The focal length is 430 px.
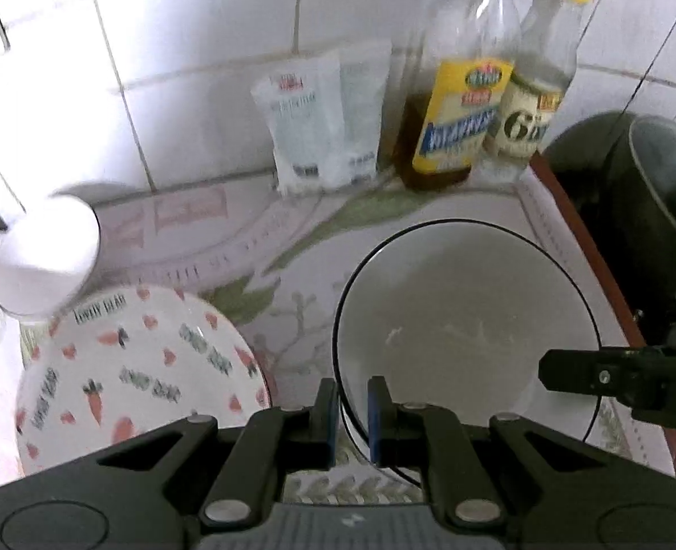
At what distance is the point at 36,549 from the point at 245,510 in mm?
35

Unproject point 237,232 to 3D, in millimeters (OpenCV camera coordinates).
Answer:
(-93, -40, 386)

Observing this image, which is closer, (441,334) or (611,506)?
(611,506)

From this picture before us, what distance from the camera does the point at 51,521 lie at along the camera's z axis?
1.87 inches

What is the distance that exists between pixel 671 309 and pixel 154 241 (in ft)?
1.85

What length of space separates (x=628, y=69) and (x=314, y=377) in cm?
51.8

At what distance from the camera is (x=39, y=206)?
1.035 ft

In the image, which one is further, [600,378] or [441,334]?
[441,334]

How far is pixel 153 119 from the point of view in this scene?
33.4 centimetres

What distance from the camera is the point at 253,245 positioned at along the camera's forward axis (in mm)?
381

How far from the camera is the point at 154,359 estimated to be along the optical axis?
298mm

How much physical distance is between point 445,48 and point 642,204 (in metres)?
0.26

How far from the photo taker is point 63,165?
336 mm

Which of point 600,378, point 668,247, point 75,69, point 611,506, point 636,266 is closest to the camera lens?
point 611,506

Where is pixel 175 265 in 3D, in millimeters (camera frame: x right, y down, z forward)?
(-146, -10, 363)

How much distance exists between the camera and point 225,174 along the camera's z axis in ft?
1.38

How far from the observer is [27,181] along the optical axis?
1.092 ft

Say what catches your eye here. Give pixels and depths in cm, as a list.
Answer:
- floral tablecloth (288, 256): 37.7 cm
- black-edged white bowl (465, 330): 19.2 cm
